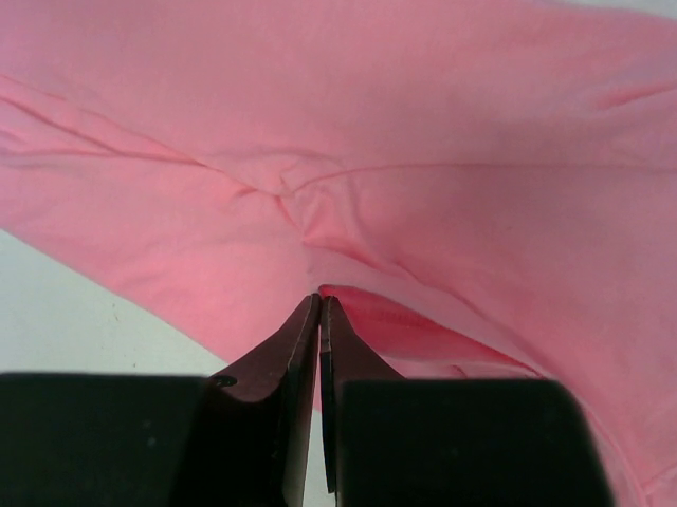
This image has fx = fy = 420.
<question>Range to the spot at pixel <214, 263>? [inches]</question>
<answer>8.8 in</answer>
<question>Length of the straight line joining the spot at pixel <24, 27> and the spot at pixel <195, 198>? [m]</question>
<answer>0.164 m</answer>
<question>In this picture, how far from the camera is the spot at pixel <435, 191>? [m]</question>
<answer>0.180 m</answer>
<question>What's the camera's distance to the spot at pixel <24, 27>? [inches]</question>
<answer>10.0 in</answer>
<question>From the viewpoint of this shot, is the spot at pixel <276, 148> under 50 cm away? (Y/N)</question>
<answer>Y</answer>
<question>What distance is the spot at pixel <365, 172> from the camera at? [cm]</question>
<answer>18.7 cm</answer>
